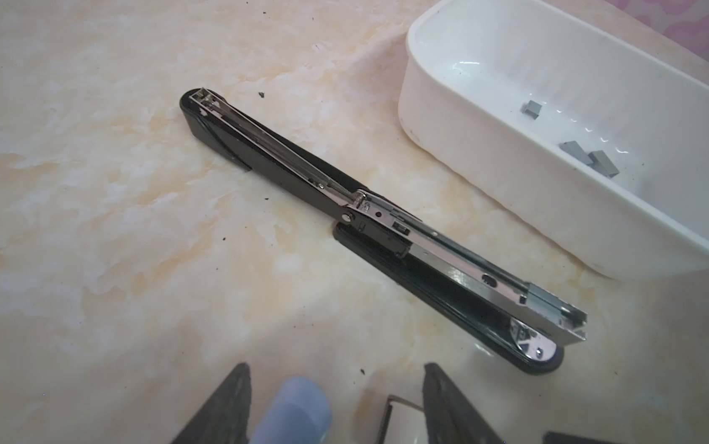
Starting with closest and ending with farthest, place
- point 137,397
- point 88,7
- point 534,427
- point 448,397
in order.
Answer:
1. point 448,397
2. point 137,397
3. point 534,427
4. point 88,7

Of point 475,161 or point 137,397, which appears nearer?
point 137,397

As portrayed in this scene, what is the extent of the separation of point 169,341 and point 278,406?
0.076 meters

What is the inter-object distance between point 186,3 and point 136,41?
7.5 cm

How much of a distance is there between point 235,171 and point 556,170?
0.678ft

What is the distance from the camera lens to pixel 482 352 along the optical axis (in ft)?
0.576

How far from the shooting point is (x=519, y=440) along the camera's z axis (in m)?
0.158

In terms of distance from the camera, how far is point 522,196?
202mm

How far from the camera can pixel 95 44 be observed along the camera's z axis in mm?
235

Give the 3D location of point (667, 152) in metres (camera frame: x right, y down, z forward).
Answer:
(0.261, -0.055, 0.255)

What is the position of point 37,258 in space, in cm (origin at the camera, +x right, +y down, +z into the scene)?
(-18.5, 2.0, 15.2)

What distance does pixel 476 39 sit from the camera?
27.7cm

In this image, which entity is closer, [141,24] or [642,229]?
[642,229]

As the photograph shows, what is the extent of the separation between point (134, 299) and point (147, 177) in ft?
0.263

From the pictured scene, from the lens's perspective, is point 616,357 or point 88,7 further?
point 88,7

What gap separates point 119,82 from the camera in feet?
0.723

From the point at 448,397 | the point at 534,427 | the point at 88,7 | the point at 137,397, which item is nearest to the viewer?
the point at 448,397

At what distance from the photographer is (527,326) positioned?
0.176 metres

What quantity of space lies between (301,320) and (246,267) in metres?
0.046

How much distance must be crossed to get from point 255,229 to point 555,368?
19.5 centimetres

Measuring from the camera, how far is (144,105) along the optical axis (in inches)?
8.43

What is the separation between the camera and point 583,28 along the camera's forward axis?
245 millimetres

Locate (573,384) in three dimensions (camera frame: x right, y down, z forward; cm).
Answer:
(12.8, 8.9, 17.7)
